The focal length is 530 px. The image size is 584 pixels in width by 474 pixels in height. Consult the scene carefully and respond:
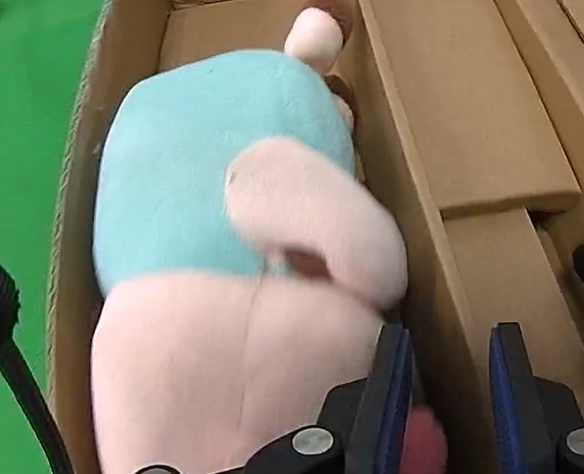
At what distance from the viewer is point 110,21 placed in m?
0.220

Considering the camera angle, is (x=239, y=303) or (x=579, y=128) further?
(x=579, y=128)

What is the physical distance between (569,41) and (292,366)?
224 millimetres

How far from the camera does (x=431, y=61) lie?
20.1cm

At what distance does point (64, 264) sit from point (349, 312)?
9.8 cm

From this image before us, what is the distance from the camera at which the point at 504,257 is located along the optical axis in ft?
0.550

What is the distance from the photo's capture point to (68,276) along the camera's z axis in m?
0.165

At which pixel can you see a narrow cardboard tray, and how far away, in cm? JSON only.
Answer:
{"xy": [459, 88], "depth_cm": 19.4}

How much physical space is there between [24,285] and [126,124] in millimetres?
136

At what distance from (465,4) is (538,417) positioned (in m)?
0.199

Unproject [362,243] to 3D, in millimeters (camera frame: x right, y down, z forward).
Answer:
(17, 1, 128)

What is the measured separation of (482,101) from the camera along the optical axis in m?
0.190

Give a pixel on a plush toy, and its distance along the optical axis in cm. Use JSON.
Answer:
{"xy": [227, 208], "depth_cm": 14.1}

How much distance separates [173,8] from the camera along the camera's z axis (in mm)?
312

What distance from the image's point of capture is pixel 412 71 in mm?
199

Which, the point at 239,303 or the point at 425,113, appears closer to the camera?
the point at 239,303

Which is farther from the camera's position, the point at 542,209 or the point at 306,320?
the point at 542,209

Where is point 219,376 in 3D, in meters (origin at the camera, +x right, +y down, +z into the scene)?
(-0.018, 0.033, 0.123)

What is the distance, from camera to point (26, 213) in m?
0.276
